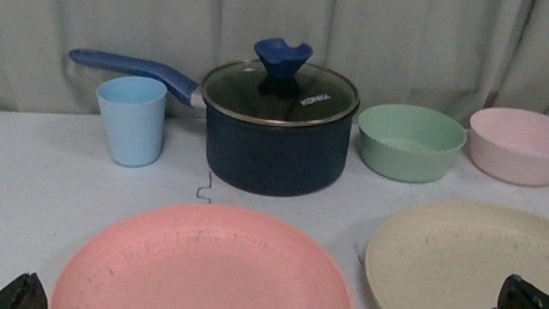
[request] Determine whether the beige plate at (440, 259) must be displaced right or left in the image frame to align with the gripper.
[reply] left
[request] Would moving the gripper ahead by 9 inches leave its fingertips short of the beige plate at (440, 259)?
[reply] yes
